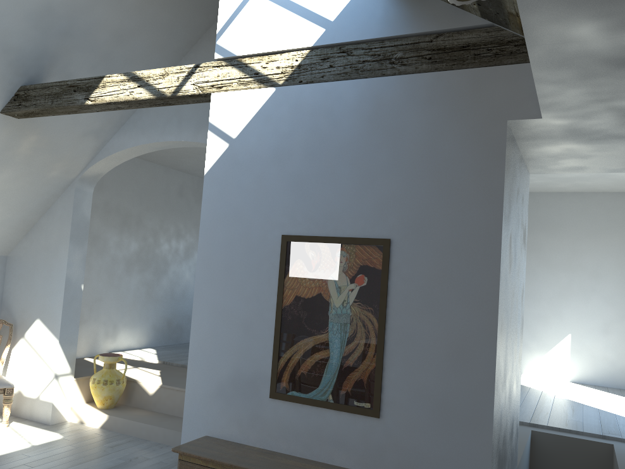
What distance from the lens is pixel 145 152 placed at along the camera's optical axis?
6.22 meters

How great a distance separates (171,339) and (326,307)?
6613mm

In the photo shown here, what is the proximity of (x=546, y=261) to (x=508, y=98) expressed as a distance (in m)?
6.46

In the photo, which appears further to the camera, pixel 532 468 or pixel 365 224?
pixel 532 468

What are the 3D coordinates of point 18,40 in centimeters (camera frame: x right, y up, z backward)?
(-243, 160, -461)

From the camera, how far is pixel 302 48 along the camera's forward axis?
376 cm

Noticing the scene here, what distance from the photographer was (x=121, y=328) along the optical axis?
8.42 metres

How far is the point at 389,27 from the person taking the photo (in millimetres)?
3484

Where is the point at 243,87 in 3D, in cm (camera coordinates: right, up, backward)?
(-48, 103, -393)

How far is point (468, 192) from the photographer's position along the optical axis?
3.18 m

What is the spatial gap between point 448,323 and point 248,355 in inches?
52.4

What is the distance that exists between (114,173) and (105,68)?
3.07 meters

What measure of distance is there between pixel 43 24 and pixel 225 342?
10.1ft

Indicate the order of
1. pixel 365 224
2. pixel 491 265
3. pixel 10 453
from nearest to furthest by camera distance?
pixel 491 265, pixel 365 224, pixel 10 453

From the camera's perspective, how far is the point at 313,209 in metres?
3.59

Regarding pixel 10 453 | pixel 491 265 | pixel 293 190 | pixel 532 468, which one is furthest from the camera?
pixel 532 468

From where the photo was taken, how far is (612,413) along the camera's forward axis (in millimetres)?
6482

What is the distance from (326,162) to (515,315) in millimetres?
1660

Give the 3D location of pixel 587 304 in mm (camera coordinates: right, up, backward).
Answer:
(4203, -1074, -8610)

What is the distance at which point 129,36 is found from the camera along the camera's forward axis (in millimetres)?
5229

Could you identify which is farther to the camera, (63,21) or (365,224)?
(63,21)

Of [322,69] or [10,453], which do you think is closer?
[322,69]

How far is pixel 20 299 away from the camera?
6533 mm
